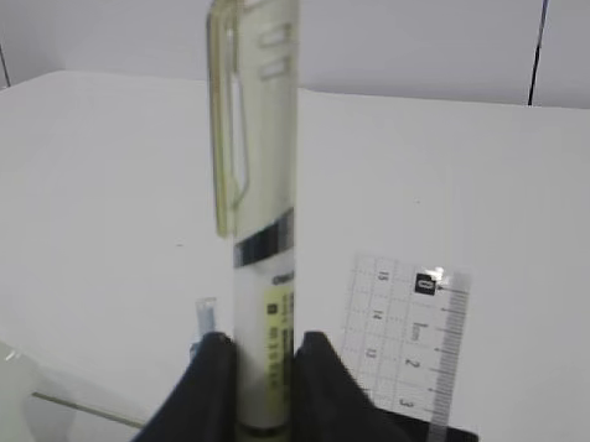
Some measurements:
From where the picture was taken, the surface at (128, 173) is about 57.0 cm away.
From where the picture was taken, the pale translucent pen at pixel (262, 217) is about 10.5 cm away.
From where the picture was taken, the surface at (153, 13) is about 85.2 cm away.
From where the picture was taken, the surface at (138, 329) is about 35.9 cm away.
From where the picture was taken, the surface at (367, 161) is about 57.7 cm away.
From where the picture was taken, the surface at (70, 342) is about 35.0 cm away.
